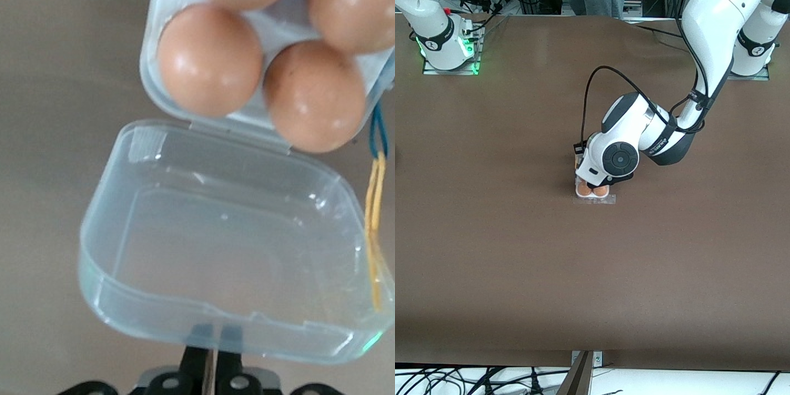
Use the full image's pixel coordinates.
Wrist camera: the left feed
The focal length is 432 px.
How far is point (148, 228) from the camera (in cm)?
18.2
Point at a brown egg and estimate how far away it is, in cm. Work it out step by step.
Pixel: (211, 63)
Edges: (159, 43), (260, 78)
Apparent size = √((260 - 159)² + (78 - 43)²) = 107 px
Real size ≈ 4.2 cm
Depth = focal length · real size / apparent size = 432 · 4.2 / 107 = 17.0 cm
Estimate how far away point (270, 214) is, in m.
0.217
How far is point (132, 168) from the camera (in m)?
0.190
